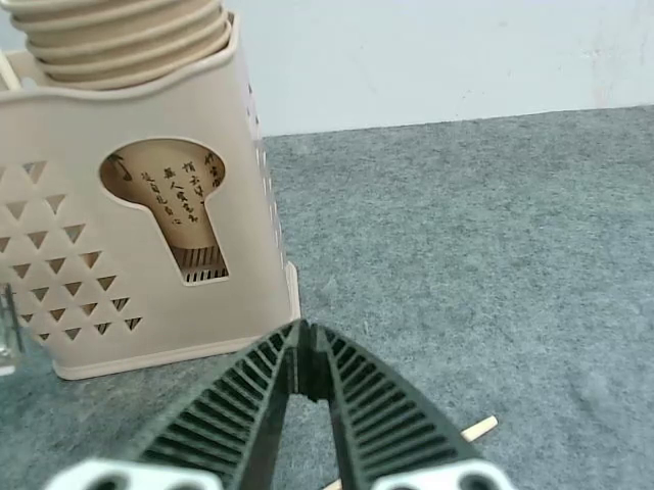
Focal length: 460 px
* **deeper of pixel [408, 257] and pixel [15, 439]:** pixel [408, 257]
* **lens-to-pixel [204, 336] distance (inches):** 9.9
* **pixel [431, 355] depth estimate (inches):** 9.7
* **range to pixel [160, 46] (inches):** 6.1
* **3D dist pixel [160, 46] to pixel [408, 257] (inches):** 7.9
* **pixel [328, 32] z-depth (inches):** 15.8
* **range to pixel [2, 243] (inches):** 7.7
